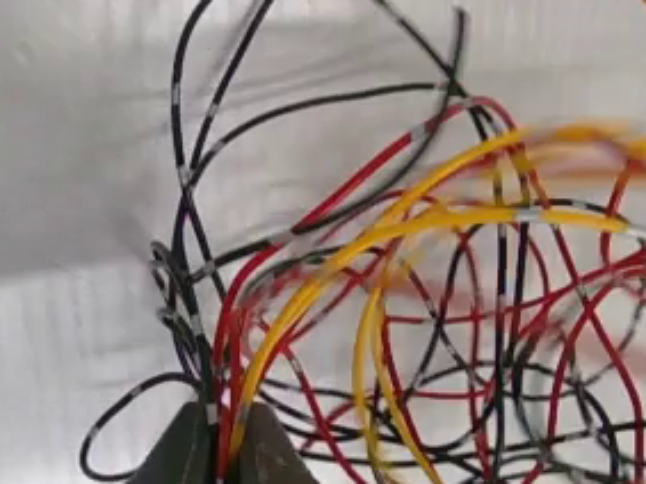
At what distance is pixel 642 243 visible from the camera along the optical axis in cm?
20.9

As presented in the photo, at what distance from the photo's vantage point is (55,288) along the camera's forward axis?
0.168 metres

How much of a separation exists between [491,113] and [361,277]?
43 mm

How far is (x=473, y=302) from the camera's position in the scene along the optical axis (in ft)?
0.643

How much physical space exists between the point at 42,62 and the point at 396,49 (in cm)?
6.7

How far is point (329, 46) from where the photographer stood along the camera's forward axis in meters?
0.170

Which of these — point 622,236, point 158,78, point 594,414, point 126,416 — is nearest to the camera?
point 158,78

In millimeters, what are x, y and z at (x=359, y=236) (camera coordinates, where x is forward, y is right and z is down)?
(182, 6, -1)

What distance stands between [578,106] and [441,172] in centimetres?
3.5

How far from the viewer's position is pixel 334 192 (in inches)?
7.17

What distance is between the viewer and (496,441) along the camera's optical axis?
0.715ft

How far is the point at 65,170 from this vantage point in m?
0.160

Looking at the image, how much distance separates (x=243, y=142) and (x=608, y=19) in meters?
0.079

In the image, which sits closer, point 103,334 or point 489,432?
point 103,334

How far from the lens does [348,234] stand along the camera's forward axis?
18.2 centimetres

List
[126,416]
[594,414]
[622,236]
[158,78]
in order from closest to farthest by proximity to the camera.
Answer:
[158,78]
[126,416]
[622,236]
[594,414]

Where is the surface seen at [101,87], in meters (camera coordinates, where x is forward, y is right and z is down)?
(0.157, -0.040, -0.027)

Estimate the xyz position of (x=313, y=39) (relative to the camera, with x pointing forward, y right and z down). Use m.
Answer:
(0.169, -0.003, -0.037)

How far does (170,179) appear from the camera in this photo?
0.552ft

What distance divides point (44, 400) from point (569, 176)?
0.121 meters

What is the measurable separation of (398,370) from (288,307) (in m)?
0.042

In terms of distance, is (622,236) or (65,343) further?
(622,236)
